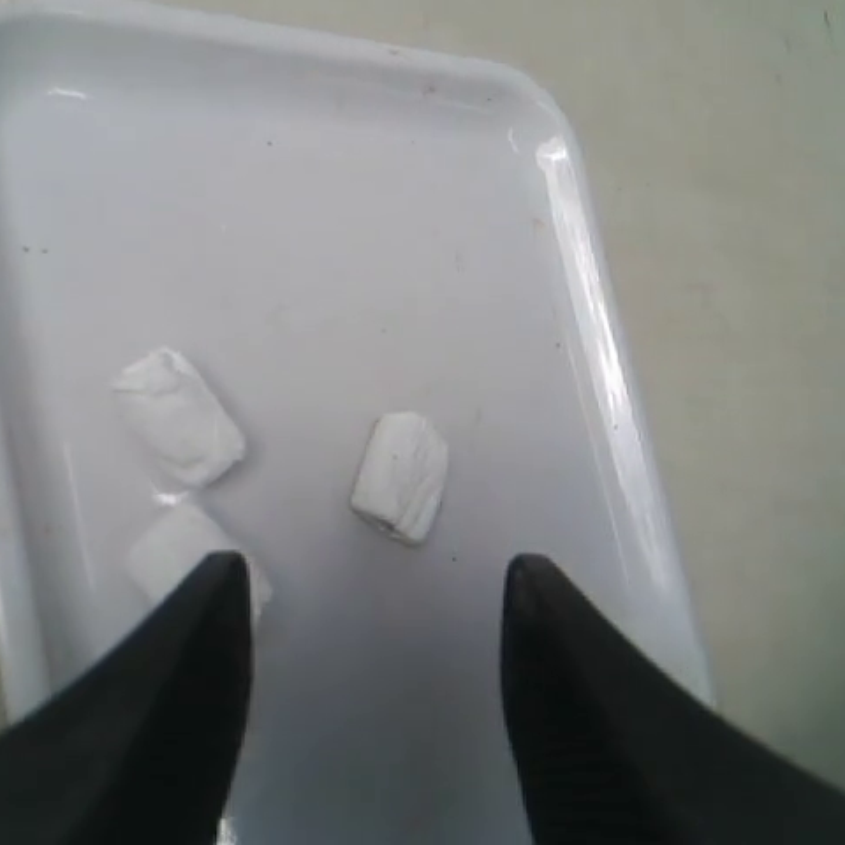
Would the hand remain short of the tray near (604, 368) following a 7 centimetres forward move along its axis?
yes
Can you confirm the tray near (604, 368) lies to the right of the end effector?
yes
